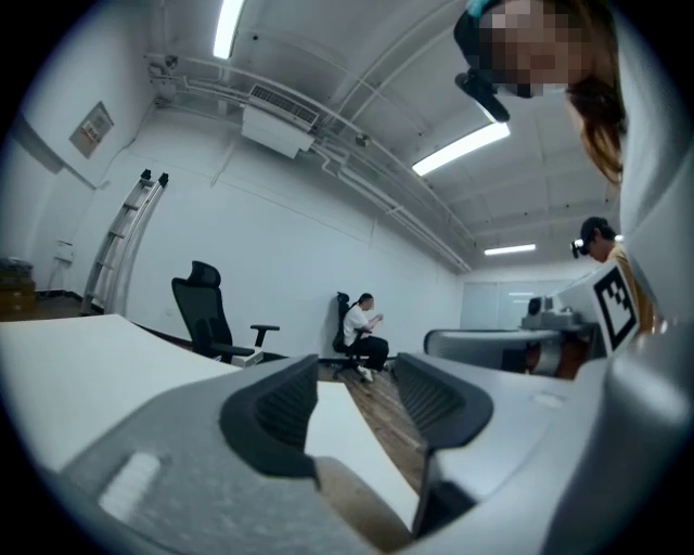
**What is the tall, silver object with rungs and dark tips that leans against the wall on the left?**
A ladder

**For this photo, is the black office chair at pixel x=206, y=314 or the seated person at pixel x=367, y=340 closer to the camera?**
The black office chair.

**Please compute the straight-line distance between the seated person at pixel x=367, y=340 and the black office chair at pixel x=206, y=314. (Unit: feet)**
Approx. 5.4ft.

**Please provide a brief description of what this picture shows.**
The picture is a wide-angle view, past the dark jaws of a gripper, of a white-walled room with people, office chairs and exposed ceiling pipes.

